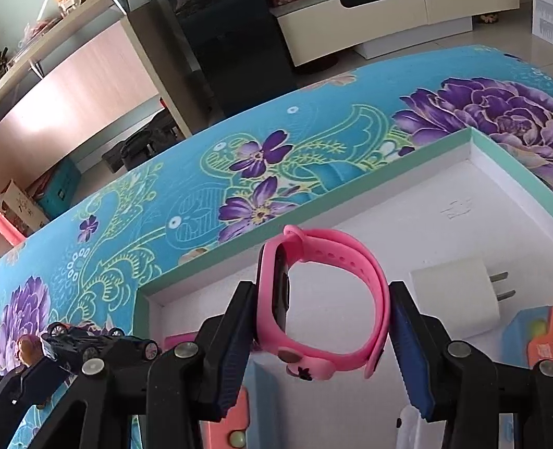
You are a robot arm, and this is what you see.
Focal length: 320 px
[request] Which is nearest the camera out of the surface at <264, 238> and the orange-and-blue pack at <547, 339>?
[reply] the orange-and-blue pack at <547, 339>
[request] Depth-wise, which is further back, the surface at <517, 200> or the white charger plug at <461, 292>?
[reply] the surface at <517, 200>
[request] The surface at <219, 29> and the car at <81, 345>: which of them is farther from the lens?
[reply] the surface at <219, 29>
